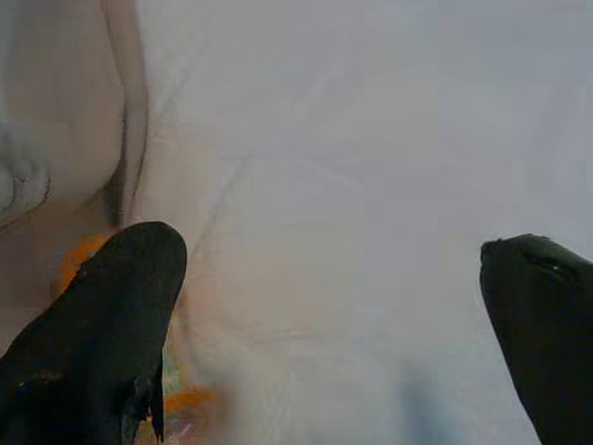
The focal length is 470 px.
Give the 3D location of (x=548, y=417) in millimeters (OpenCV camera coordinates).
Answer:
(42, 32, 78)

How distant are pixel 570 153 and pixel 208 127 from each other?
216 mm

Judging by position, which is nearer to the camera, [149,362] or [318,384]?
[149,362]

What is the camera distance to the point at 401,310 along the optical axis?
8.85 inches

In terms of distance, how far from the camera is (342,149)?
0.917 feet

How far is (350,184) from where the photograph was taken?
0.266m

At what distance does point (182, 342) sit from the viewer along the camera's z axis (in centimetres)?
24.0

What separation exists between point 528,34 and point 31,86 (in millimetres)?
297

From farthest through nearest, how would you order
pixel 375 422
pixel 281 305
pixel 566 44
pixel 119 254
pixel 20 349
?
pixel 566 44 > pixel 281 305 > pixel 375 422 > pixel 119 254 > pixel 20 349

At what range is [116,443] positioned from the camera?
0.069 m

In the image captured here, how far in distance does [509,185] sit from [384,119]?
82mm

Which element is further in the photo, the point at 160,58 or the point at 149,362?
the point at 160,58

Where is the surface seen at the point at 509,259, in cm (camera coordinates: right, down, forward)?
(4.1, 0.7, 9.0)

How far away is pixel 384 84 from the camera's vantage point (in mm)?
298

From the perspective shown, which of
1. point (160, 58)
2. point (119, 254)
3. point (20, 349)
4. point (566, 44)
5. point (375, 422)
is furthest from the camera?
point (160, 58)

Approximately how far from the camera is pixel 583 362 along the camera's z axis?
7.0 centimetres

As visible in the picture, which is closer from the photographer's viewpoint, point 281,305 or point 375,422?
point 375,422

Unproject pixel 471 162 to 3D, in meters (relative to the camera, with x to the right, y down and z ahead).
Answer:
(0.096, -0.033, 0.257)

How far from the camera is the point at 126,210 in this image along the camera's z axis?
0.896 feet

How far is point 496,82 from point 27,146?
0.258 metres

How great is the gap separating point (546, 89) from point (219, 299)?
22.3 cm

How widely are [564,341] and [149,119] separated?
30.2 cm

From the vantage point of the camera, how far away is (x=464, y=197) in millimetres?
247
